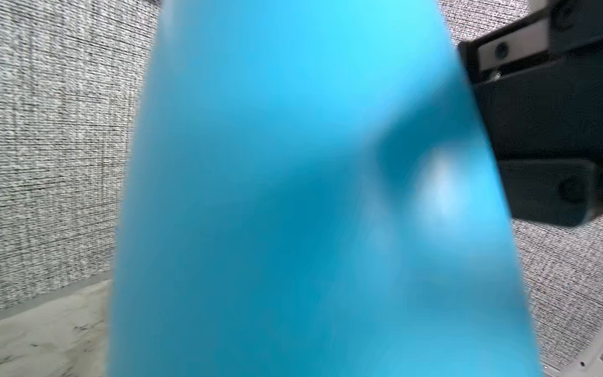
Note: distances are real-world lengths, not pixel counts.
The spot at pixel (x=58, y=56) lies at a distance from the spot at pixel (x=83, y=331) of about 13.6 in.
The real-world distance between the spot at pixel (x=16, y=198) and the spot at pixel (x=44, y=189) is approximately 1.1 in.
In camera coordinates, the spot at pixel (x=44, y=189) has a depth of 18.4 in.
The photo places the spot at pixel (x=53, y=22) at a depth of 16.5 in.
